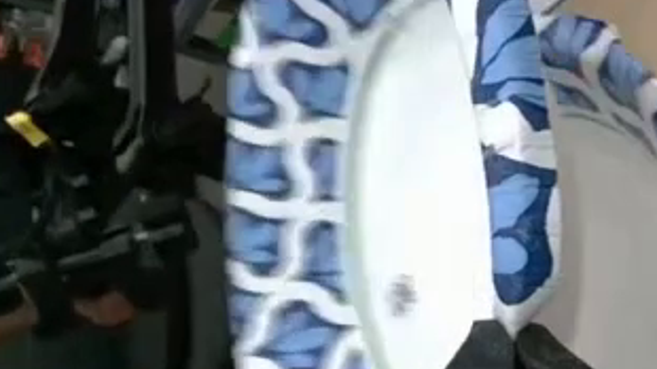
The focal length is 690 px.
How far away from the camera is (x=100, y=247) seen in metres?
0.547

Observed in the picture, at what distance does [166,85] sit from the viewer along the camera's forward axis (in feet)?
2.220

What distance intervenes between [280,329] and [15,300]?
0.400 meters

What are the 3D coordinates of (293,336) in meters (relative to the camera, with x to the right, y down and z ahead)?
(-0.010, 0.045, 0.207)

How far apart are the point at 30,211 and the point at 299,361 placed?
1.362ft

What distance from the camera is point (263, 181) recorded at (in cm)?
21.9

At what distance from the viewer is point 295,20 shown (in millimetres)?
208

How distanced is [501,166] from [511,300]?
0.021 metres

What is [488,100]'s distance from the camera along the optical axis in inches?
4.25

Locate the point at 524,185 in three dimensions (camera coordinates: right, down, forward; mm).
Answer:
(30, 0, 103)

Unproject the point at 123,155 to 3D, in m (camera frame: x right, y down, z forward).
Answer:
(-0.174, -0.023, 0.638)

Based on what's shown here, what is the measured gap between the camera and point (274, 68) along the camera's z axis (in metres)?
0.215

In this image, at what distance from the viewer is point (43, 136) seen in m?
0.579

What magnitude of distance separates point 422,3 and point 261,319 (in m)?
0.103

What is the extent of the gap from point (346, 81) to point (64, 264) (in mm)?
394

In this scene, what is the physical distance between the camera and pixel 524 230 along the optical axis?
10.2 centimetres

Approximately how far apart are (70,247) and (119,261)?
0.115ft

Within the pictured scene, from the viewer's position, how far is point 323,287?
210 mm
